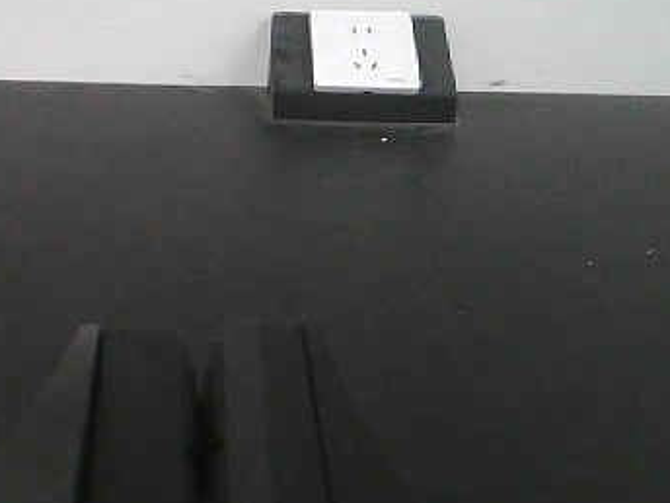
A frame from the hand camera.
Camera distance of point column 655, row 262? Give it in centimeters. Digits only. 58.4
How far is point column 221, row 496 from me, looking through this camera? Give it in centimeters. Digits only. 8.8
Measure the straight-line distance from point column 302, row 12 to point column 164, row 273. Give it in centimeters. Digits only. 36.0
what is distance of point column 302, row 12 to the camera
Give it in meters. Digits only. 0.798
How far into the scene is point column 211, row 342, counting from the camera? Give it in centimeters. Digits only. 46.8
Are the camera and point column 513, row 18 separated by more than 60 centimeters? yes
